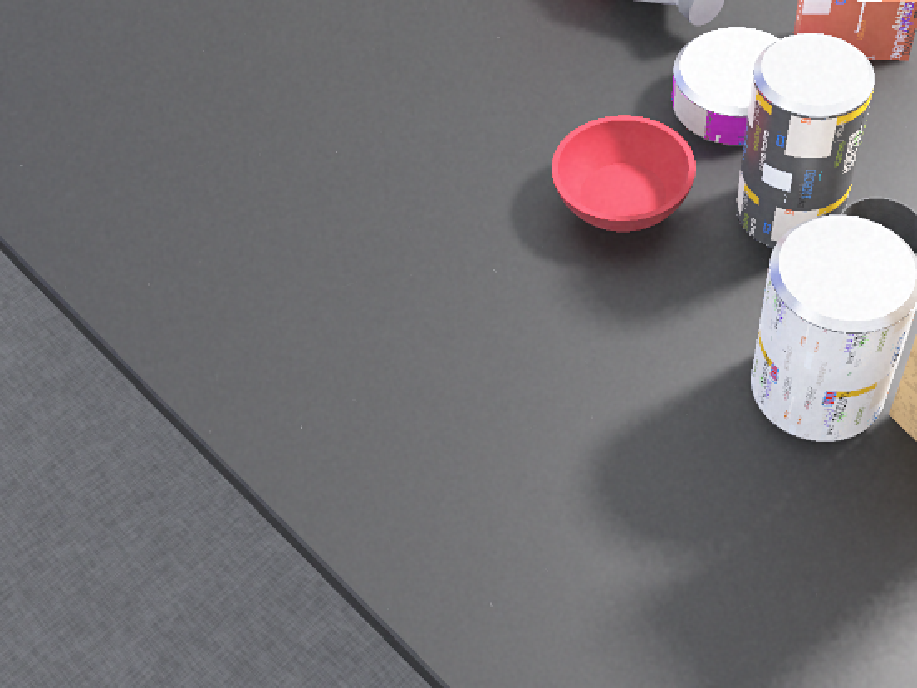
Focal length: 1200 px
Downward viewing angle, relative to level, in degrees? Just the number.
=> 54
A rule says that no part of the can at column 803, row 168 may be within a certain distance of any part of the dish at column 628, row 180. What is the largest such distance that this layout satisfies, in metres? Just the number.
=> 0.027
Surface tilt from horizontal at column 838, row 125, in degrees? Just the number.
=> 90
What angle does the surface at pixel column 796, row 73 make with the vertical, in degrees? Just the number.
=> 90
